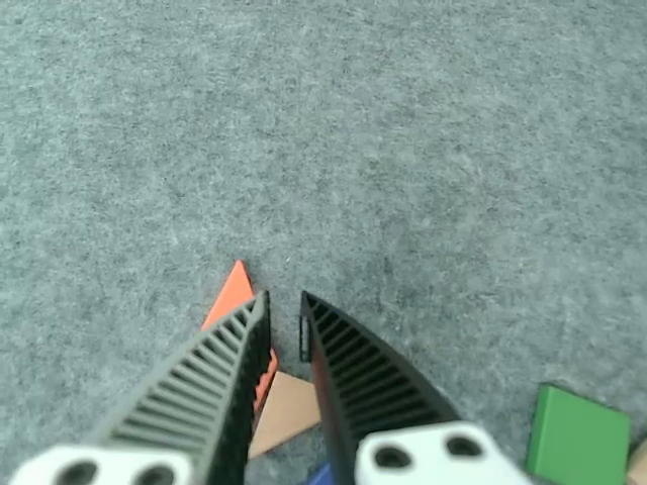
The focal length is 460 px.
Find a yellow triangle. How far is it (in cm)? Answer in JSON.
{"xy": [290, 409], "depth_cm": 17.5}
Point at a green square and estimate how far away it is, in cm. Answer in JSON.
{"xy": [580, 437], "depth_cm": 18.2}
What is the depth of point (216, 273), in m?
0.20
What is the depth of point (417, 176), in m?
0.23
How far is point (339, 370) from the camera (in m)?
0.10
